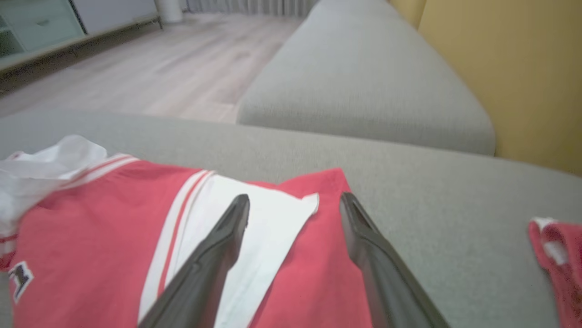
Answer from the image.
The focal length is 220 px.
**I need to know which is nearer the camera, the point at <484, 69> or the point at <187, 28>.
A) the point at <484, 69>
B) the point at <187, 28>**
A

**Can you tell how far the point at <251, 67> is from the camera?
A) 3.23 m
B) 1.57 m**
B

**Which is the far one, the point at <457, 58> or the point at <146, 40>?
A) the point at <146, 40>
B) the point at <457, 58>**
A

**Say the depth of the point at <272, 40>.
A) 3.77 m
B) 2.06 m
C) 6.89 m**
B

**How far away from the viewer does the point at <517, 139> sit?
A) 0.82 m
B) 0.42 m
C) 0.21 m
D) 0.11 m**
B

